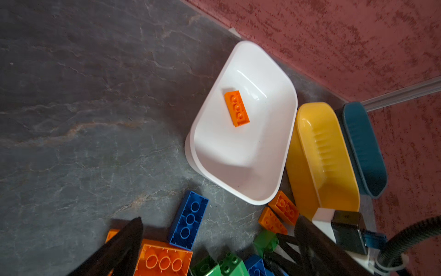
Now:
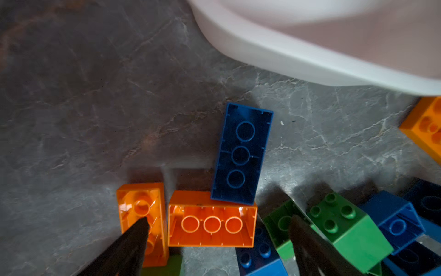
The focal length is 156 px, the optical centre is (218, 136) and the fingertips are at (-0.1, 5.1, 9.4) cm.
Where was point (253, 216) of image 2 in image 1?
[189, 258]
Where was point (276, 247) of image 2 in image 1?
out of view
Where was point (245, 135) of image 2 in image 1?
[194, 208]
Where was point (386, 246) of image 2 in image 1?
out of view
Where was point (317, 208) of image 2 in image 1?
[222, 261]
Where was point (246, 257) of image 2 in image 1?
out of view
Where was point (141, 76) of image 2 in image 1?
[148, 165]
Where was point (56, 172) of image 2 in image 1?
[58, 212]
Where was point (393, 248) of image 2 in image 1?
out of view
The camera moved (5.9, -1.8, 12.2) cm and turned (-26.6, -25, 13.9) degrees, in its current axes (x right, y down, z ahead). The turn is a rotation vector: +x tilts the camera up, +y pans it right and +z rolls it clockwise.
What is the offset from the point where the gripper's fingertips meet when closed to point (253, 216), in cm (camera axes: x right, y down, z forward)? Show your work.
Match in image 1: (189, 258)
Lens distortion: small, but non-square pixels can throw off triangulation
Depth ≈ 11.6 cm
Right of the camera ≈ 2.6 cm
Down from the camera ≈ 5.6 cm
From the fingertips = (right, down, depth) - fingertips = (2.6, 5.6, 11.6) - (-0.1, 5.1, 9.4) = (2.7, 0.5, 2.2) cm
If I closed now, would that point be between the fingertips? no
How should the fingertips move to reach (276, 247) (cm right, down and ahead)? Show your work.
Match in image 1: out of view, so can't triangulate
Depth ≈ 11.3 cm
Right of the camera ≈ 4.2 cm
Down from the camera ≈ 7.5 cm
From the fingertips = (right, down, depth) - fingertips = (4.2, 7.5, 11.3) - (-0.1, 5.1, 9.4) = (4.3, 2.4, 1.9) cm
If I closed now, would that point be between the fingertips? no
